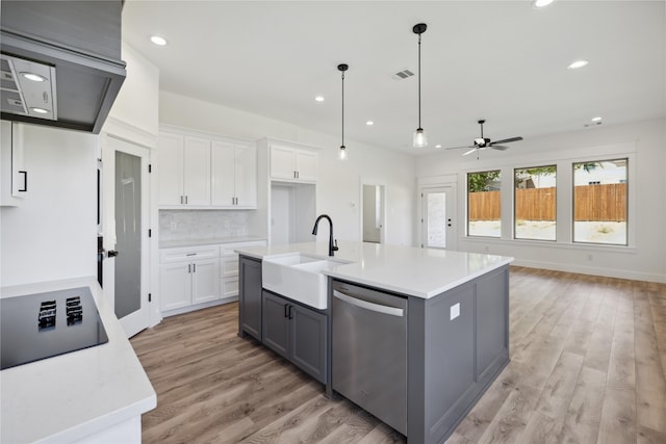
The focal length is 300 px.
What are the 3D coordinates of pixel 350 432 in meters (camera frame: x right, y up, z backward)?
(0.10, -1.26, -1.77)

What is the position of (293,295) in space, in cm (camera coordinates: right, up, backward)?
(-30, -56, -225)

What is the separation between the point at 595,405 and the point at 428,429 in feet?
4.47

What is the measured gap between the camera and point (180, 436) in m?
1.73

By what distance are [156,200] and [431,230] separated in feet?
23.4

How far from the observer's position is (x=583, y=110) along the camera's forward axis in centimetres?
483

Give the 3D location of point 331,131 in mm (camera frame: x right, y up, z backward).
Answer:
(-32, 1873, -6113)

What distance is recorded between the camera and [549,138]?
21.0ft

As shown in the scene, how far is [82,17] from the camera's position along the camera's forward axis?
74 centimetres

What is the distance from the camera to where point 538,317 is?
11.8 ft

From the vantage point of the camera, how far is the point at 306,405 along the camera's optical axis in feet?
6.59

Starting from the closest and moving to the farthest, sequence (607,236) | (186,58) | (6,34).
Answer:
(6,34)
(186,58)
(607,236)

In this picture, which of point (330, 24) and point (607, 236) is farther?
point (607, 236)

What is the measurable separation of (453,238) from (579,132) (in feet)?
11.5

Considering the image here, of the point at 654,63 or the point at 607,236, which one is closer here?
the point at 654,63

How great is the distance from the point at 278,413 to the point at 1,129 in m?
2.14

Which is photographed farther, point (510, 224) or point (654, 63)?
point (510, 224)

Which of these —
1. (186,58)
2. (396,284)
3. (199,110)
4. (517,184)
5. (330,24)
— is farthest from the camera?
(517,184)

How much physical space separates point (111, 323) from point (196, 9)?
2524 mm

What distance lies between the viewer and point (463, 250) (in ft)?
25.6

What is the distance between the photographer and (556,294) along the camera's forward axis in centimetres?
455

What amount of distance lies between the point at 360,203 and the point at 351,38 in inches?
173

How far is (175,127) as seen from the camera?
12.4ft
